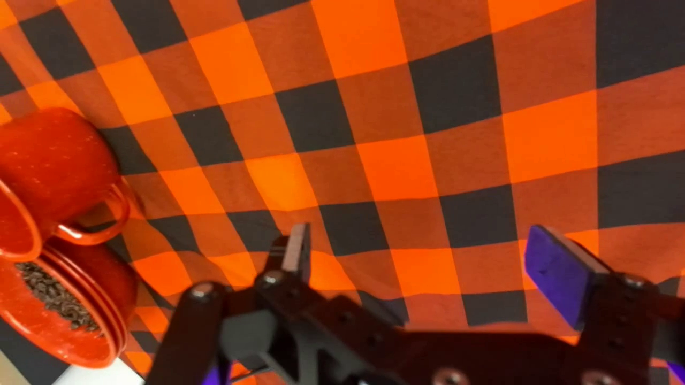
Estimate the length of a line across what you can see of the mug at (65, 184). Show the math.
Physical size ≈ 9.7 cm
Endpoints: (65, 109), (65, 239)
Size in the image = 239 - 109 = 130 px
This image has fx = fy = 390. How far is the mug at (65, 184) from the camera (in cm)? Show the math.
Depth = focal length * physical size / size in the image = 390 * 9.7 / 130 = 29.1 cm
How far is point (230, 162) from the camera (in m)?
0.273
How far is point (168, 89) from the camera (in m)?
0.256
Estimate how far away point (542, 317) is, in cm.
26.0
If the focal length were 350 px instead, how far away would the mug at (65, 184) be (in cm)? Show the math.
Depth = focal length * physical size / size in the image = 350 * 9.7 / 130 = 26.1 cm
